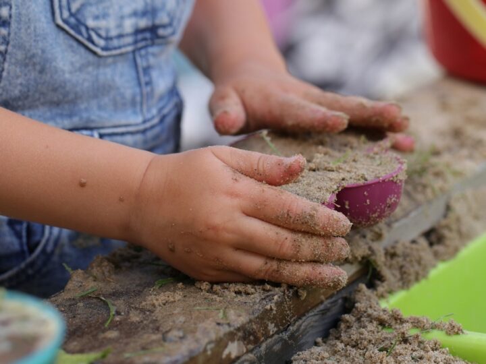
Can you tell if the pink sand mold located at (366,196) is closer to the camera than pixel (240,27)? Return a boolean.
true

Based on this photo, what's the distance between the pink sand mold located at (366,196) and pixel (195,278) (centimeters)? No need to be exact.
Approximately 10 centimeters.

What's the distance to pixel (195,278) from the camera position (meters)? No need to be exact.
Estimated at 0.51 meters.

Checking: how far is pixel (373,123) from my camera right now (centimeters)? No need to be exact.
Around 60 centimeters.

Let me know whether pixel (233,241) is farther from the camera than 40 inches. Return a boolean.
false

